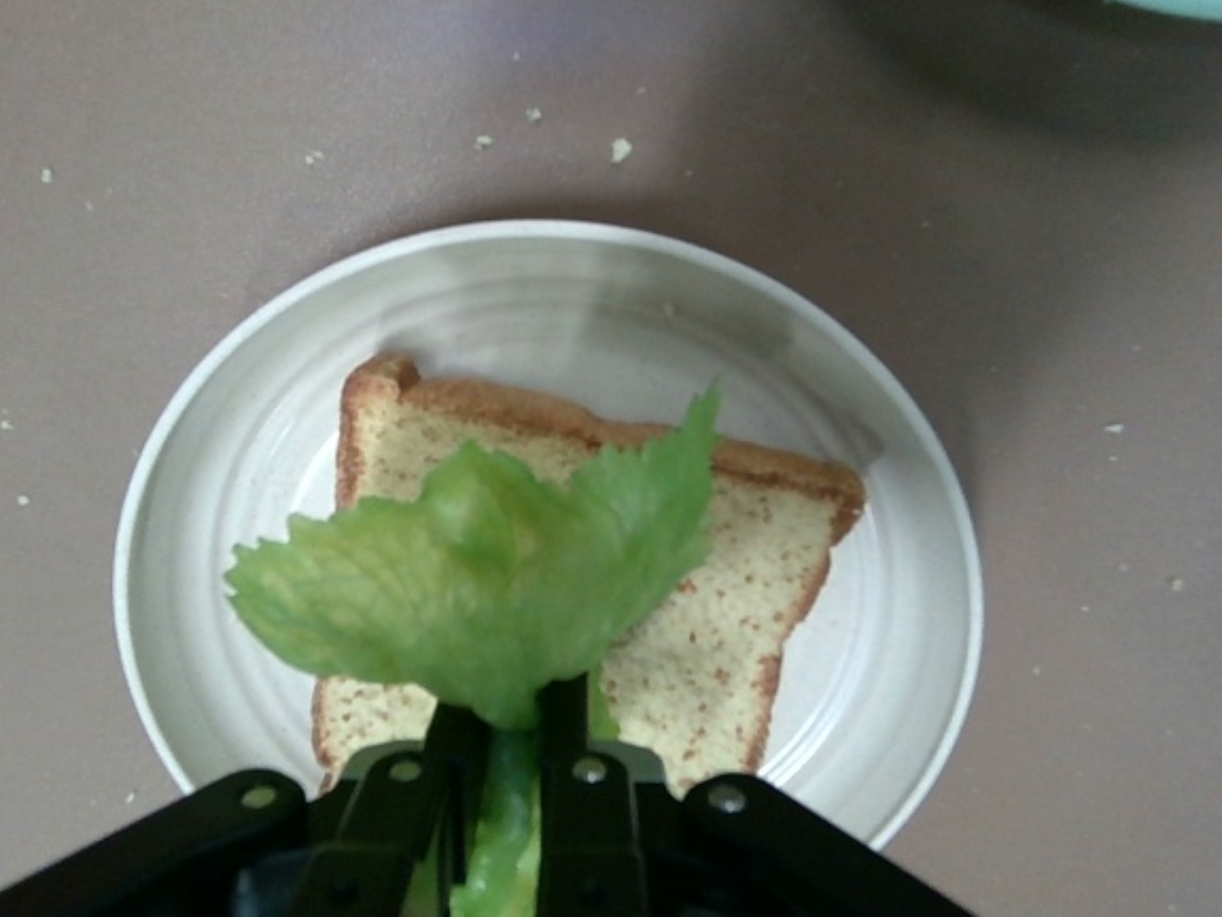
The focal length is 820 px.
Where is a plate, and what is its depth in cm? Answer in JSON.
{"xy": [620, 321], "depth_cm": 17.9}
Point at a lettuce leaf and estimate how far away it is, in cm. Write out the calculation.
Position in the image: (489, 589)
Opposite edges: (264, 640), (706, 538)
Size in pixels = √((706 − 264)² + (640 − 538)²) = 454 px
Actual size ≈ 8.4 cm
Depth = focal length × actual size / size in pixels = 820 × 8.4 / 454 = 15.2 cm
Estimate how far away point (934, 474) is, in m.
0.173
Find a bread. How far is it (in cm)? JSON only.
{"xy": [690, 678], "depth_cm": 19.8}
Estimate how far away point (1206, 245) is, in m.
0.179
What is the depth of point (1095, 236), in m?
0.179
